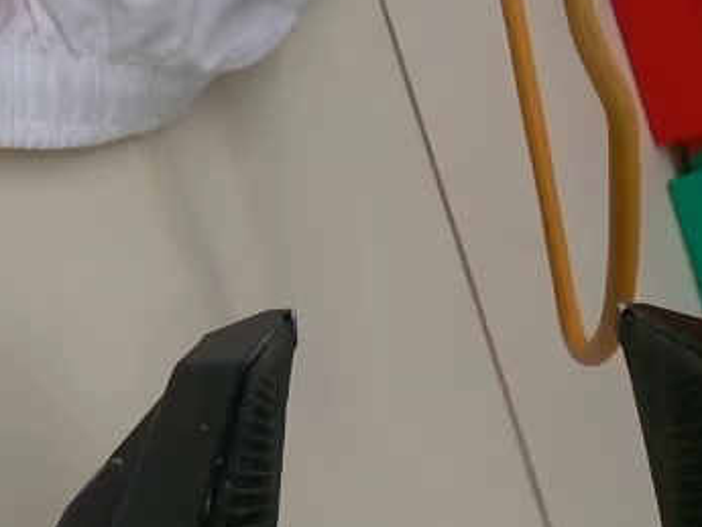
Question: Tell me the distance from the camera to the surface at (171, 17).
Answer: 22.1 cm

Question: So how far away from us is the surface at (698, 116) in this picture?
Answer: 49.0 cm

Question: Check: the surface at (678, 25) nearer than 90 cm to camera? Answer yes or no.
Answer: yes

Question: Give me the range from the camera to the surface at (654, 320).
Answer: 8.9 cm

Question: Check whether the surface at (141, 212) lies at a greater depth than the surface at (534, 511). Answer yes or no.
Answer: no

